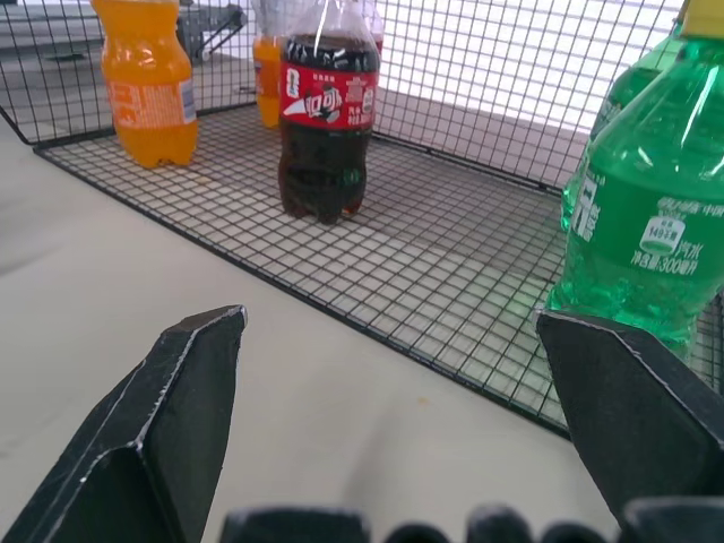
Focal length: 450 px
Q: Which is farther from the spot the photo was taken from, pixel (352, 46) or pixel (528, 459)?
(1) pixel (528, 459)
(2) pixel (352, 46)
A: (2)
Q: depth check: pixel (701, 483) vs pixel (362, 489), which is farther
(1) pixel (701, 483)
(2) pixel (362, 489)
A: (2)
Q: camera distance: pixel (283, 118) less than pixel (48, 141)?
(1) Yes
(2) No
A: (1)
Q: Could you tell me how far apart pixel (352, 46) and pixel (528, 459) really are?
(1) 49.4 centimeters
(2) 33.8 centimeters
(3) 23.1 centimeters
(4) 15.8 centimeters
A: (3)
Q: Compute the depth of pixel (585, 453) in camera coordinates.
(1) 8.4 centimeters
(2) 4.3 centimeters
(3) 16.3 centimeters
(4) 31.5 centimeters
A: (1)
